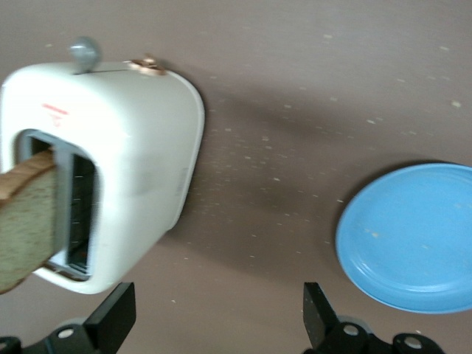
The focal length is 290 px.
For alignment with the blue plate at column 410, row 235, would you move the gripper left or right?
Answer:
Right
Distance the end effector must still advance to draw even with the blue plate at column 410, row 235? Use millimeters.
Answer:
Around 183 millimeters
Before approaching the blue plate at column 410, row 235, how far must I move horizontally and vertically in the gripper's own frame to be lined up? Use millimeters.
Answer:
Right: 221 millimeters, down: 22 millimeters
